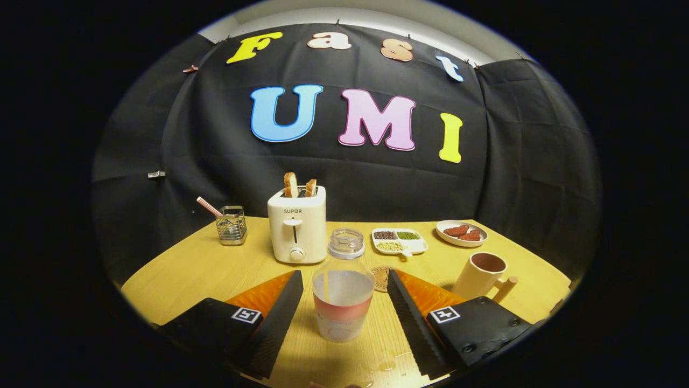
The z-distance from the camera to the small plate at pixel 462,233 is 51.2 cm.
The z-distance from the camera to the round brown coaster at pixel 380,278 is 31.2 cm.
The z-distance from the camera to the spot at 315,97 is 59.7 cm.
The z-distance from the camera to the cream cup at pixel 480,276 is 18.3 cm.
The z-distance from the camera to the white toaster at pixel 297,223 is 30.1 cm.
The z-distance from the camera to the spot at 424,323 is 6.4 cm.
